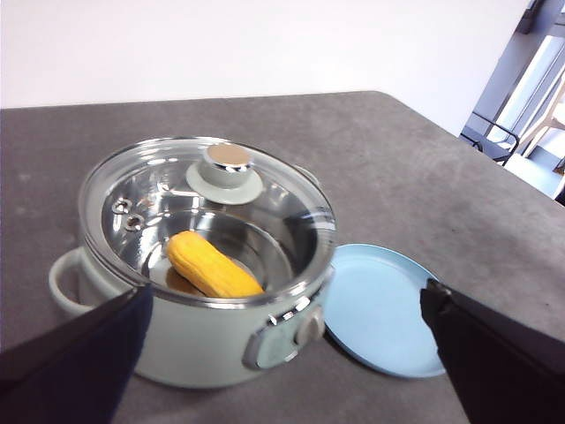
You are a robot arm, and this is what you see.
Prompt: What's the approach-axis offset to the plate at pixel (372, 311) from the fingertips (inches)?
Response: ~12.3 in

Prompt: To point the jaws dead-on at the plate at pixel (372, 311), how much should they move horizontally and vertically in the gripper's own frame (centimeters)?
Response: 10.4 cm right, then 22.0 cm down

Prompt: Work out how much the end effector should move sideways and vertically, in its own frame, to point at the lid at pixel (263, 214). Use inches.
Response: 1.2 in left, then 3.9 in down

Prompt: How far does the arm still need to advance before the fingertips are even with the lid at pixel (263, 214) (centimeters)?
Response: ~33.5 cm

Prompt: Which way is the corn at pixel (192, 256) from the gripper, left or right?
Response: Left

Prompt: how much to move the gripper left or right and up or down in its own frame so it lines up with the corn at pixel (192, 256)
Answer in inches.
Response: 3.8 in left, then 4.4 in down

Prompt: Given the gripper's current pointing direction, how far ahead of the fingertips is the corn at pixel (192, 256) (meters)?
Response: ~0.247 m

